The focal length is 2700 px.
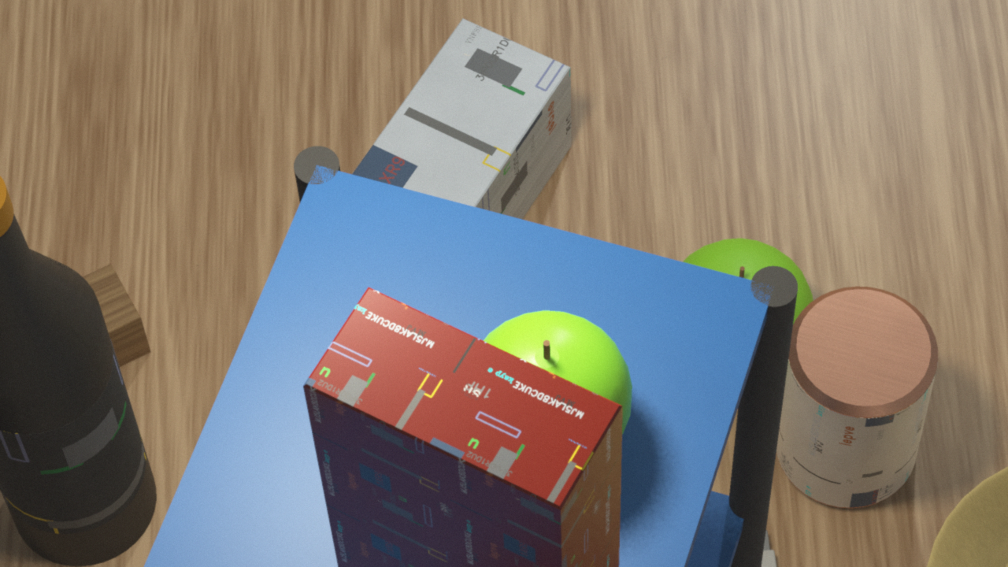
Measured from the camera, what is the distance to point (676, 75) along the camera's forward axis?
60.90 inches

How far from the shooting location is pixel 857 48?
1.55m

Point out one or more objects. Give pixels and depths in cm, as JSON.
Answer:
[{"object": "can", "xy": [855, 396], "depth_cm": 131.4}]

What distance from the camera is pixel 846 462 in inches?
53.40

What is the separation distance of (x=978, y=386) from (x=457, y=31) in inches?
13.40

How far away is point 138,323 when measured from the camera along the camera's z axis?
143.4 cm

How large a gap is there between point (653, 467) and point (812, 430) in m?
0.37

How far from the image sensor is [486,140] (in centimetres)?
143.3

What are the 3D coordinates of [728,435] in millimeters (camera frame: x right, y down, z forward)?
(83, 56, 1003)

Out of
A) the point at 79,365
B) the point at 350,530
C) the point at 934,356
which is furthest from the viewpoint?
the point at 934,356

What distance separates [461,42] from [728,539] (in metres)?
0.39

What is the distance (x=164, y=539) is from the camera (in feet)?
3.22

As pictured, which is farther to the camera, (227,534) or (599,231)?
(599,231)

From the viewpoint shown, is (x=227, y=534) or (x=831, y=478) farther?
(x=831, y=478)

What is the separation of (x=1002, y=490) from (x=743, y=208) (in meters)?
0.22

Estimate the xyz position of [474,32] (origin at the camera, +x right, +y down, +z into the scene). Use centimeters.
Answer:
(-1.6, -13.7, 146.9)

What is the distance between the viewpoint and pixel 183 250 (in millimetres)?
1496

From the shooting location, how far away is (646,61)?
1.55 m
